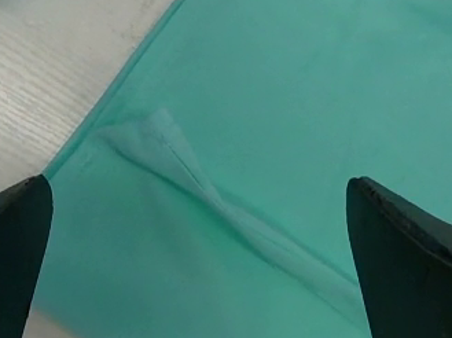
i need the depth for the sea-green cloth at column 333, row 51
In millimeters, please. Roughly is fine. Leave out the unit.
327

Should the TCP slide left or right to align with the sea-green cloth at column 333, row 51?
right

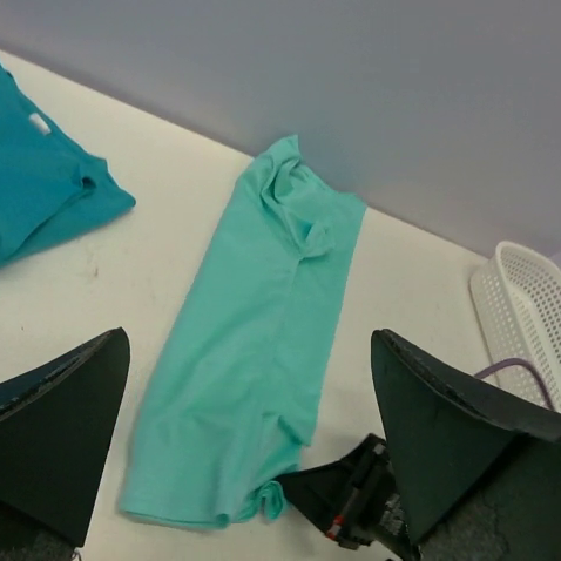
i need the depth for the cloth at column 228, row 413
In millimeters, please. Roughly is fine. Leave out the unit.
496

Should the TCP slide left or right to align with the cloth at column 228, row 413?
left

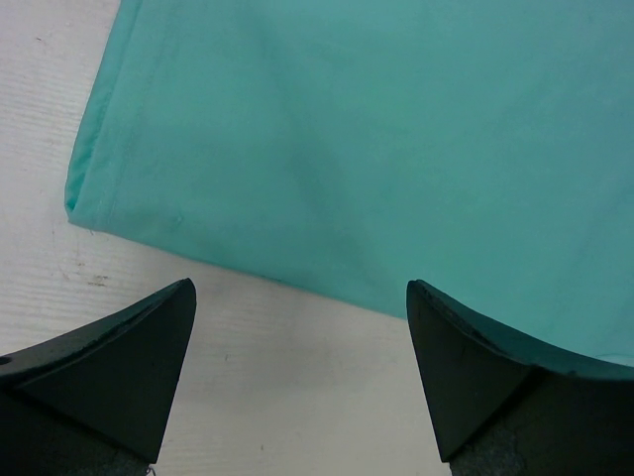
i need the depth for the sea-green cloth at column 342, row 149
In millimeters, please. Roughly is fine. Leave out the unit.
242

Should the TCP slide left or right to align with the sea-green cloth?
right

